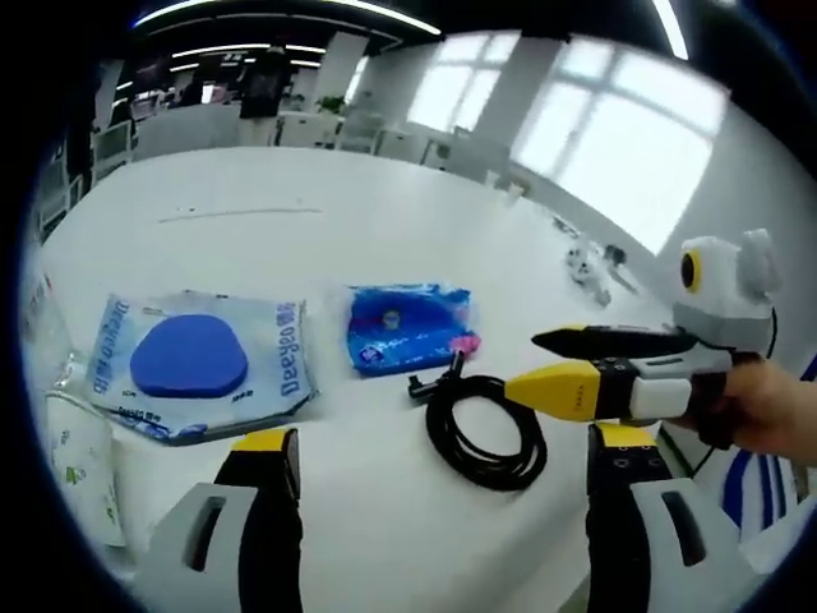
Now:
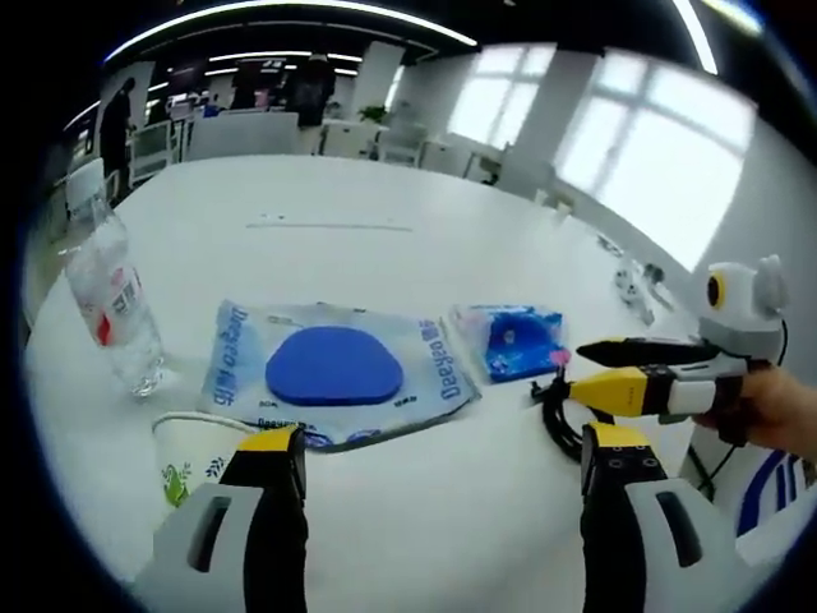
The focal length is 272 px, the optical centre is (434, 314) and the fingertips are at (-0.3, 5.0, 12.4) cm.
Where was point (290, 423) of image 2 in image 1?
[140, 412]
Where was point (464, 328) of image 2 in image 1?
[335, 311]
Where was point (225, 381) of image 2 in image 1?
[103, 370]
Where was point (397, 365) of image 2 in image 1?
[243, 355]
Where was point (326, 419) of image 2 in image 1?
[170, 411]
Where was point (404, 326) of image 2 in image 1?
[261, 311]
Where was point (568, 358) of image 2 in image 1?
[477, 346]
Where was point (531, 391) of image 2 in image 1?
[409, 388]
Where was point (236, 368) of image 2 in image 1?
[113, 359]
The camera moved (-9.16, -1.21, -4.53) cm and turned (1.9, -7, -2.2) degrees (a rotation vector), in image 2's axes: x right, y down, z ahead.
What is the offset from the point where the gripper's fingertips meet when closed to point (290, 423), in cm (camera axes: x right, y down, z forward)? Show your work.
Match in image 1: (140, 412)
Lens distortion: too large to triangulate
Depth by eye ≈ 15.7 cm
Right of the camera ≈ -10.0 cm
Down from the camera ≈ 7.5 cm
Offset = (right, down, depth) − fingertips = (-10.0, 7.5, 15.7) − (-0.3, 5.0, 12.4) = (-9.7, 2.5, 3.3) cm
Would the fingertips close on that exact spot? no
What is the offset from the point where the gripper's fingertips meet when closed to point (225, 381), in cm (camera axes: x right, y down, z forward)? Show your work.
Match in image 1: (103, 370)
Lens distortion: too large to triangulate
Depth by eye ≈ 15.0 cm
Right of the camera ≈ -15.2 cm
Down from the camera ≈ 4.9 cm
Offset = (right, down, depth) − fingertips = (-15.2, 4.9, 15.0) − (-0.3, 5.0, 12.4) = (-14.9, -0.1, 2.6) cm
Would the fingertips close on that exact spot? no
